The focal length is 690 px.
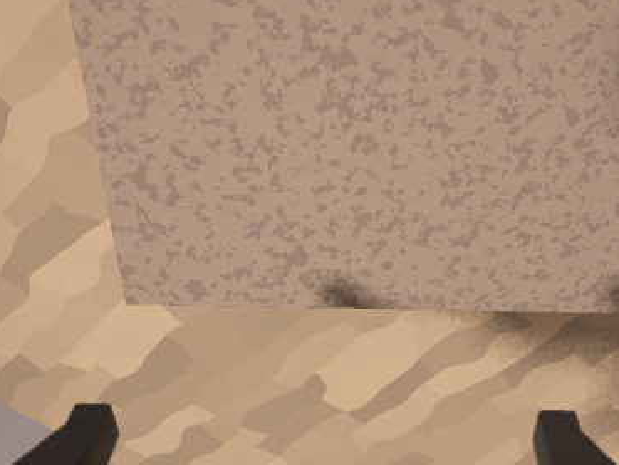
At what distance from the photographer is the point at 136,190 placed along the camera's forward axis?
0.709 feet

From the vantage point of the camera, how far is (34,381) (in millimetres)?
392

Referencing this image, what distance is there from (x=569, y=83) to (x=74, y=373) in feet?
1.00

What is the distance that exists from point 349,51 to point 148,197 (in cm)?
7.7

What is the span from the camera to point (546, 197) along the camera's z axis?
21.0cm

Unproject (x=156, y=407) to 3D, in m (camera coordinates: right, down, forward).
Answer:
(-0.086, 0.099, 0.399)

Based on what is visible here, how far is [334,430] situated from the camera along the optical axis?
0.41 meters

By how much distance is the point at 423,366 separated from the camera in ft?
1.23

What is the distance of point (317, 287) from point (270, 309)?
0.13 m

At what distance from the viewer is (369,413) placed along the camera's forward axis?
396 millimetres

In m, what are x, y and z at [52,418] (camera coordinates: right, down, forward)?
(-0.146, 0.106, 0.407)

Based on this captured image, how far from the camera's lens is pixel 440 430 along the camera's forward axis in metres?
0.40

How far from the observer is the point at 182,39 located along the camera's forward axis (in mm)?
190

